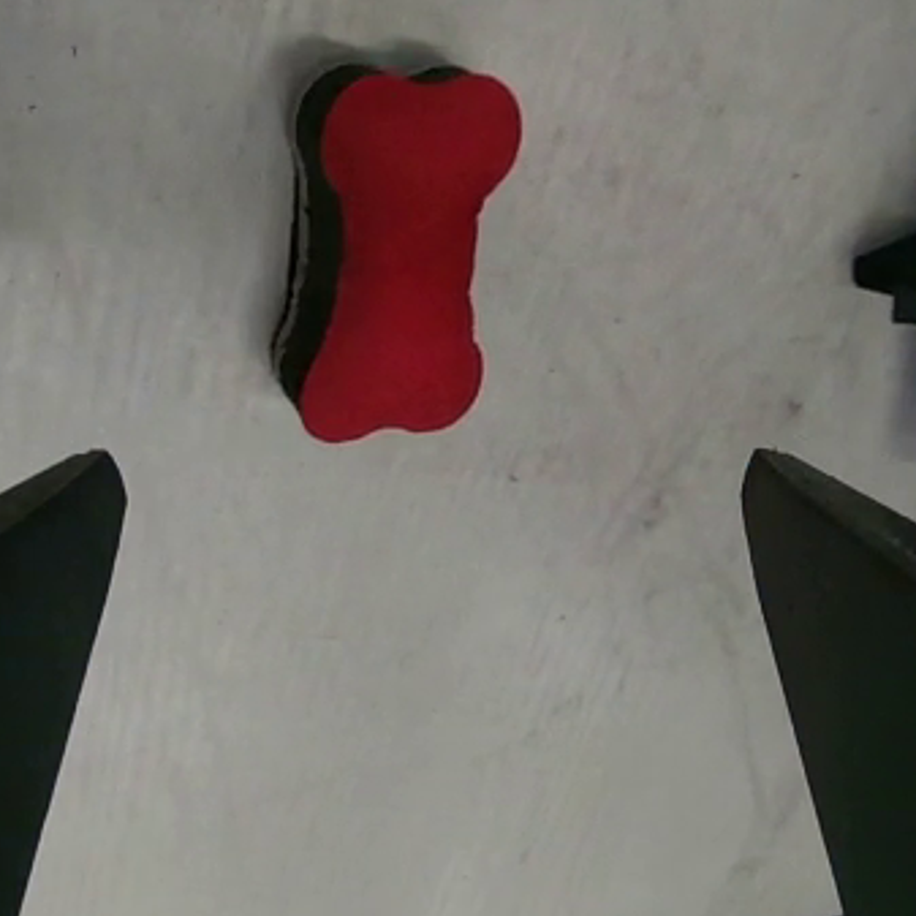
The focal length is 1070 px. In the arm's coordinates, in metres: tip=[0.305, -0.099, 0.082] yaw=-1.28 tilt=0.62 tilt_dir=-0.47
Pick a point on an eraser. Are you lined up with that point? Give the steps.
Eraser: at (400, 156)
Where the gripper would land if lowered straight down: (281, 303)
Error right in the picture ≈ 0.019 m
Error up in the picture ≈ 0.029 m
Picture right, in the arm's axes = (cos(yaw), sin(yaw)) = (cos(-1.28), sin(-1.28)) = (0.287, -0.958)
Picture up, in the arm's axes = (-sin(yaw), cos(yaw)) = (0.958, 0.287)
Move = error right × picture right + error up × picture up = 0.019 × (0.287, -0.958) + 0.029 × (0.958, 0.287) = (0.033, -0.010) m
Target = tip + move = (0.305, -0.099) + (0.033, -0.010) = (0.338, -0.109) m
Length of the move = √(0.033² + (-0.010)²) = 0.034 m
Lined up (within 0.02 m)? 0.034 ≥ 0.02, so no
